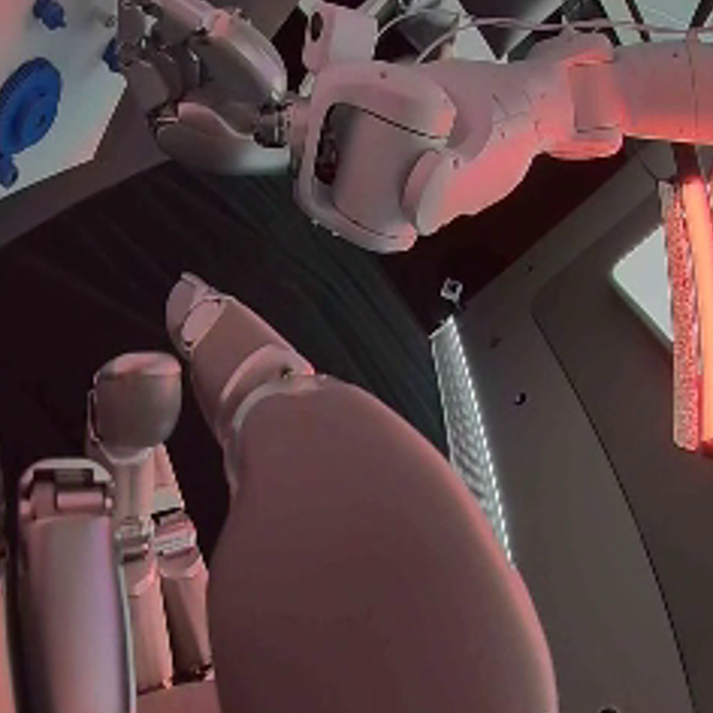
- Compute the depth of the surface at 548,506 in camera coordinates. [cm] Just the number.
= 165.7
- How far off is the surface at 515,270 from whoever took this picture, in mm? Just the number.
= 2904
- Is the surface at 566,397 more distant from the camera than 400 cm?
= no
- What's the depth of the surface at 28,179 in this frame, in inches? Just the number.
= 10.5
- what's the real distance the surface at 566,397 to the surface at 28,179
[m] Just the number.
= 2.154
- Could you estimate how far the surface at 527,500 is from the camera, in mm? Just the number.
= 1748
